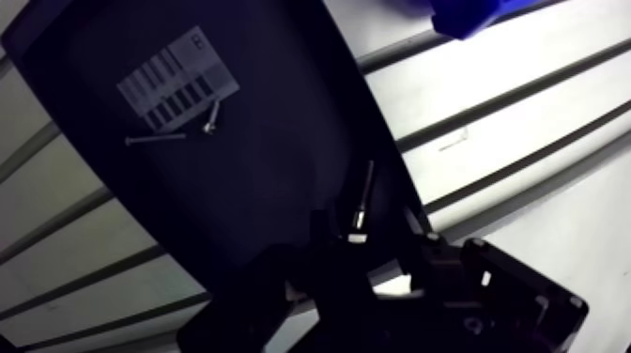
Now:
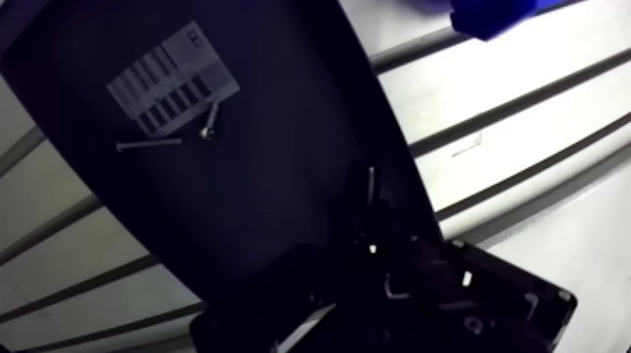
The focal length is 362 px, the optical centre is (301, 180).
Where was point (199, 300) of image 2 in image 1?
[203, 291]
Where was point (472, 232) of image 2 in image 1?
[462, 224]
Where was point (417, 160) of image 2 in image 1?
[404, 154]
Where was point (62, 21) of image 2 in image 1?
[76, 25]
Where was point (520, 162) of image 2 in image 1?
[507, 156]
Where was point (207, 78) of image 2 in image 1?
[209, 78]
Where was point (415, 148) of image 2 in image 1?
[402, 144]
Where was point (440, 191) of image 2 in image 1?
[428, 185]
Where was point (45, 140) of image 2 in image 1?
[60, 135]
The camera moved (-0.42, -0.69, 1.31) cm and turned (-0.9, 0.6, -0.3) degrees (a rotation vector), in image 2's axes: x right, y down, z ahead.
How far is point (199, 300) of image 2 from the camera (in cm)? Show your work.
In image 1: (203, 291)
Lens distortion: too large to triangulate
Estimated depth: about 22.4 cm
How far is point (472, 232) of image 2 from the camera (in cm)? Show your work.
In image 1: (462, 224)
Lens distortion: too large to triangulate
Estimated depth: about 21.1 cm
